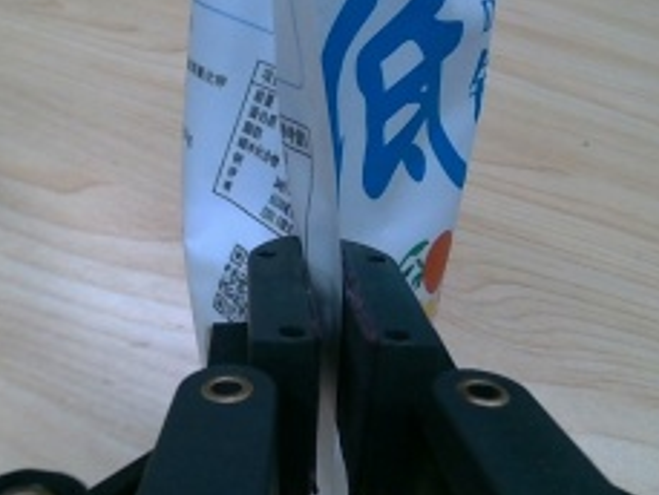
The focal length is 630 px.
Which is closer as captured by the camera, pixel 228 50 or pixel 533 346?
pixel 228 50

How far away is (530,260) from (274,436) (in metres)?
0.19

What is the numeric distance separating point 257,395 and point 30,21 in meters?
0.30

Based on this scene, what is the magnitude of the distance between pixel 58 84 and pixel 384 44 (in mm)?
220

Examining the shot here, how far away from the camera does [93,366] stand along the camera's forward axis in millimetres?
190

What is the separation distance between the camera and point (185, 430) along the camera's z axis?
63mm

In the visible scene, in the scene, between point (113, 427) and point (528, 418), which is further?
point (113, 427)

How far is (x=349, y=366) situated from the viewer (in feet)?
0.28

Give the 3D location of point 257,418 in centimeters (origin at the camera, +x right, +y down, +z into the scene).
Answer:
(-0.8, 1.8, 6.6)

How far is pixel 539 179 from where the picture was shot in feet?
0.88

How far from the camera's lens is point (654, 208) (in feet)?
0.87

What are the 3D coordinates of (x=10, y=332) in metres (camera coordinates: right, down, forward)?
(-0.105, 0.028, 0.194)

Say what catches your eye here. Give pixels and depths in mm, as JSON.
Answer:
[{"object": "blue-and-white bag", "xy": [375, 110], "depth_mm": 109}]

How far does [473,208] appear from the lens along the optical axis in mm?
253

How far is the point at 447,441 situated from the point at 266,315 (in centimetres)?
2.9

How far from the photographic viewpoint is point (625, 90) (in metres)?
0.31

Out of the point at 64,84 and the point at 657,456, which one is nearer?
the point at 657,456

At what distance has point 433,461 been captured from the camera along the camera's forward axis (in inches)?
2.86
